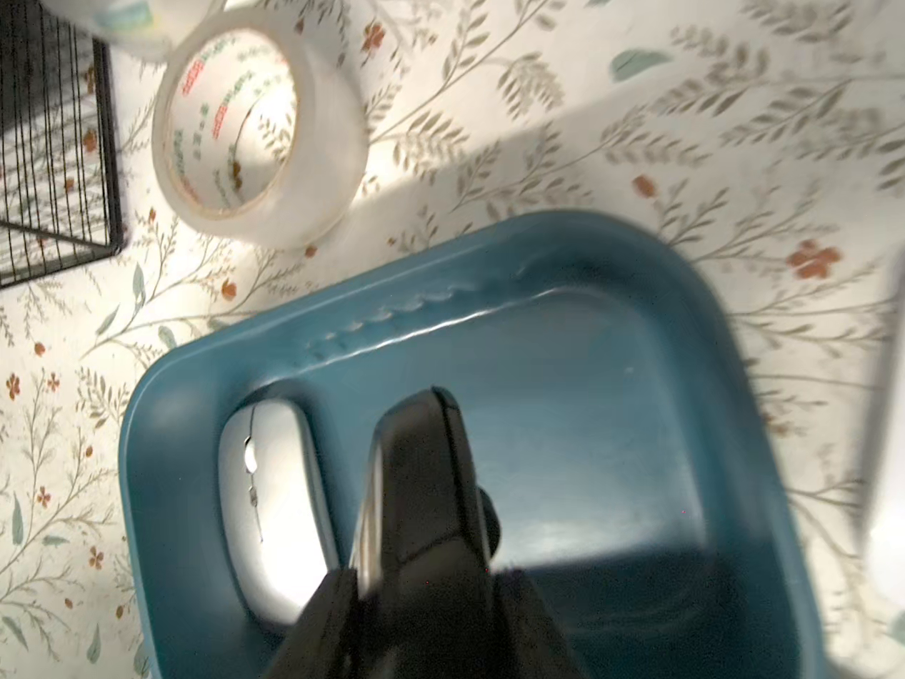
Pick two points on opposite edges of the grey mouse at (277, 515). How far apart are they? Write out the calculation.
Actual size ≈ 5.2 cm
Opposite edges: (224, 527), (325, 505)
Size in the image = √((325 - 224)² + (527 - 505)²) = 103 px
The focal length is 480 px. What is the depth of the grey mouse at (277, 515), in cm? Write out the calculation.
Distance from the camera = focal length × actual size / size in the image = 480 × 5.2 / 103 = 24.2 cm
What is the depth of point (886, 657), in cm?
16.7
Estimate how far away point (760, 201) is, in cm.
18.1
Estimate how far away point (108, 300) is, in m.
0.312
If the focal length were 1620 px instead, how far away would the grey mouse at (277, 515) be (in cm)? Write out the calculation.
Distance from the camera = focal length × actual size / size in the image = 1620 × 5.2 / 103 = 81.8 cm
